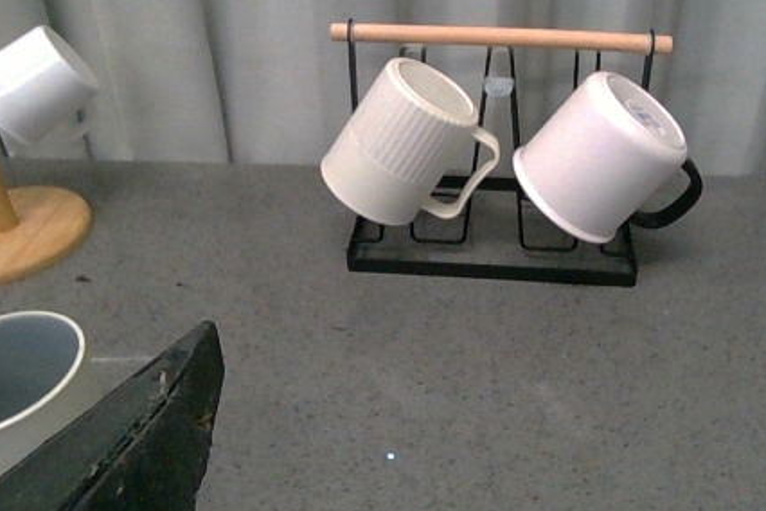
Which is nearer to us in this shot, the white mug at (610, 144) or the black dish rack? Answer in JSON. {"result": "white mug"}
